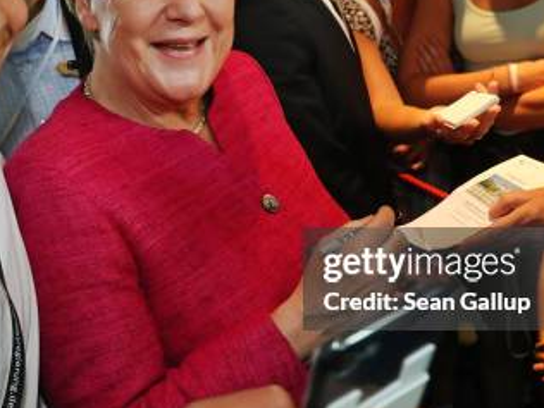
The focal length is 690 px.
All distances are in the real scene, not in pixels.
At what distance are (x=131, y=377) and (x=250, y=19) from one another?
0.89 meters

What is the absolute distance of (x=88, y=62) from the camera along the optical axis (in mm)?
1430

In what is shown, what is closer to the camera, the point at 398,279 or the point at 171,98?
the point at 398,279

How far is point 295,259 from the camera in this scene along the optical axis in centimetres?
111

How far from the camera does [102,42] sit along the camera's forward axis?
1.09m

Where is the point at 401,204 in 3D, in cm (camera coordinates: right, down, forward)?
(34, 0, 184)

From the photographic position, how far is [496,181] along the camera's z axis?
53.3 inches

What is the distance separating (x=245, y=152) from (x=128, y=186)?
275mm

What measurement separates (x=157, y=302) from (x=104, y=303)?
0.33ft

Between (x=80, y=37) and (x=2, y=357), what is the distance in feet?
2.66

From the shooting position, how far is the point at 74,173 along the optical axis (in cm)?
94

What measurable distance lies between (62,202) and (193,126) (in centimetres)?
32

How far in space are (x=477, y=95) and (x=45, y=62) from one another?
42.1 inches

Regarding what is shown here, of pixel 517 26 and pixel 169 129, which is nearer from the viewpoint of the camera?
pixel 169 129

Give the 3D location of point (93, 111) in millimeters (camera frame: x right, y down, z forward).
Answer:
(-279, -145, 1048)

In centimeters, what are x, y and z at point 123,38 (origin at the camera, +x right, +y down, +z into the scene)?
(-24, -26, 106)

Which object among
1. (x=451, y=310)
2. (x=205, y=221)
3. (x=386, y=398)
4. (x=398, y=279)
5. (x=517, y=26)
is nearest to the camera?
(x=386, y=398)

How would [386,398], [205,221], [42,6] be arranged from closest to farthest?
1. [386,398]
2. [205,221]
3. [42,6]

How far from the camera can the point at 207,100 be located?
48.7 inches

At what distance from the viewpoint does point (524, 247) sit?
3.86ft

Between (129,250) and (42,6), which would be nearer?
(129,250)

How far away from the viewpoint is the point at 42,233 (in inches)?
36.1

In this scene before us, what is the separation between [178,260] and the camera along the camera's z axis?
38.5 inches
